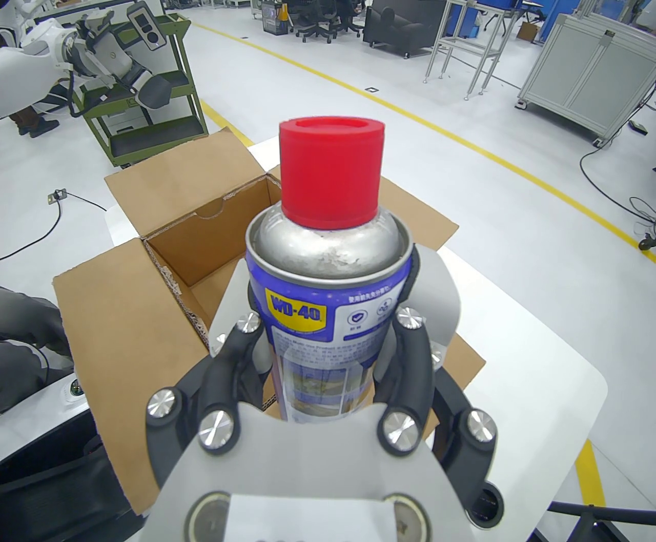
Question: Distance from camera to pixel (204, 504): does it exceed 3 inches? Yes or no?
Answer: No.

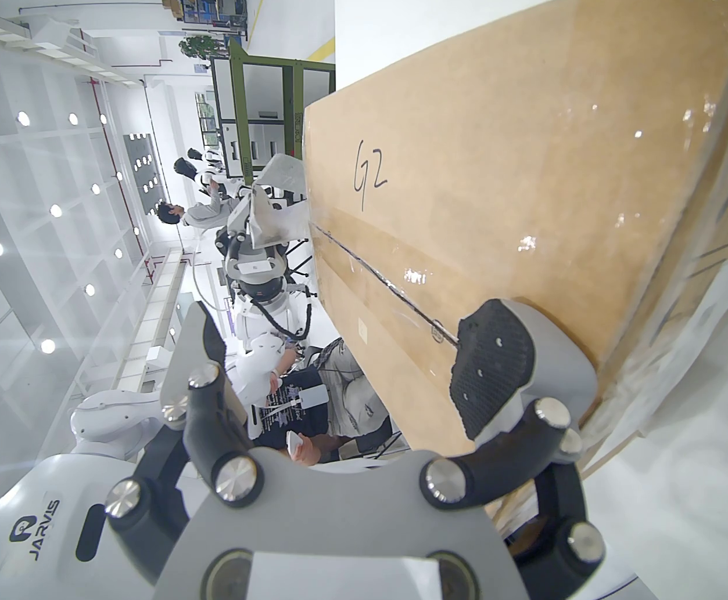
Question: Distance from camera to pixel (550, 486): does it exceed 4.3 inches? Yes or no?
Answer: No.

